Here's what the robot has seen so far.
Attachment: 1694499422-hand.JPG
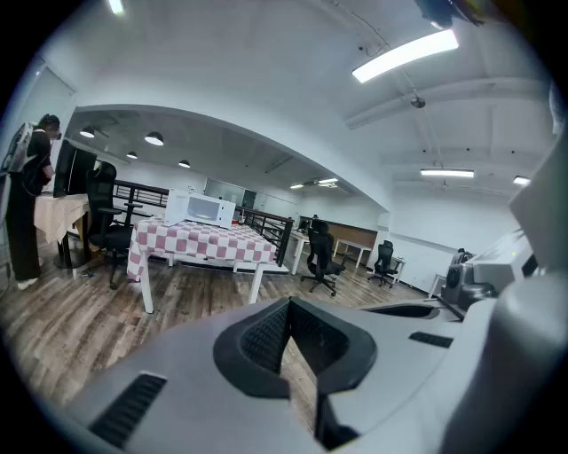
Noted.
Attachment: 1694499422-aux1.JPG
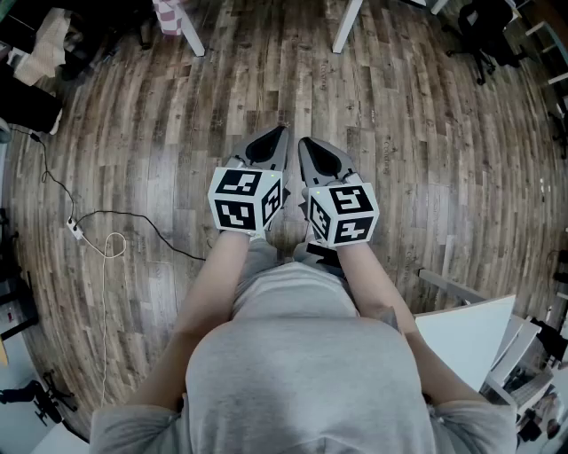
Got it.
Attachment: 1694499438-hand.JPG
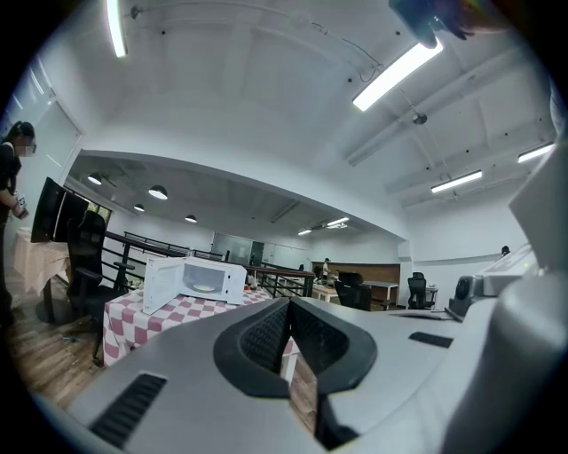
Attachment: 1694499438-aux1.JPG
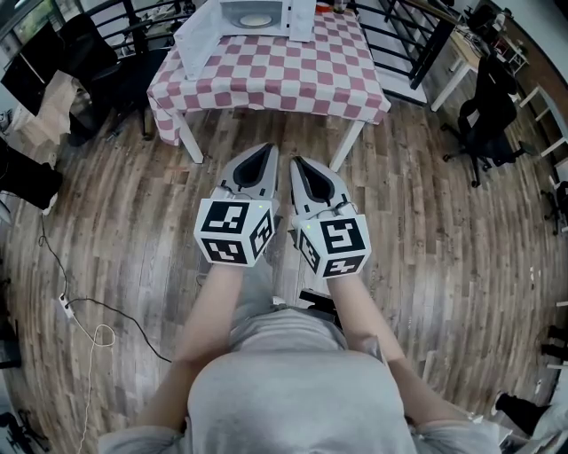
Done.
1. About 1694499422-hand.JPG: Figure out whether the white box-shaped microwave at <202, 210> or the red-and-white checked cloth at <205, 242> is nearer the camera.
The red-and-white checked cloth is closer to the camera.
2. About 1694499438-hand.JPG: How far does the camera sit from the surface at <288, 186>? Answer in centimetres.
Roughly 195.9 centimeters.
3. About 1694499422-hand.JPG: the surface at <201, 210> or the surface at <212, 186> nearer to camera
The nearer one is the surface at <201, 210>.
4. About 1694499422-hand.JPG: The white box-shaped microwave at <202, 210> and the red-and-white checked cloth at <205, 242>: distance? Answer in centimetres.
My estimate is 46.4 centimeters.
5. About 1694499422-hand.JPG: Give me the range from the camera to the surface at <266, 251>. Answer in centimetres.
Around 105.9 centimeters.
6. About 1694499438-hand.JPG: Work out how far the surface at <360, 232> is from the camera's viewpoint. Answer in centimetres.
It's about 505.9 centimeters away.
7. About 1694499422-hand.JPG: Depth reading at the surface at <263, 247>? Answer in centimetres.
Approximately 103.8 centimeters.
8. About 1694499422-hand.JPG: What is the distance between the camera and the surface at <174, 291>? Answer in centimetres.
104.9 centimeters.
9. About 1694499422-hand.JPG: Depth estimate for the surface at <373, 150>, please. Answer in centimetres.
It's roughly 292.3 centimeters from the lens.
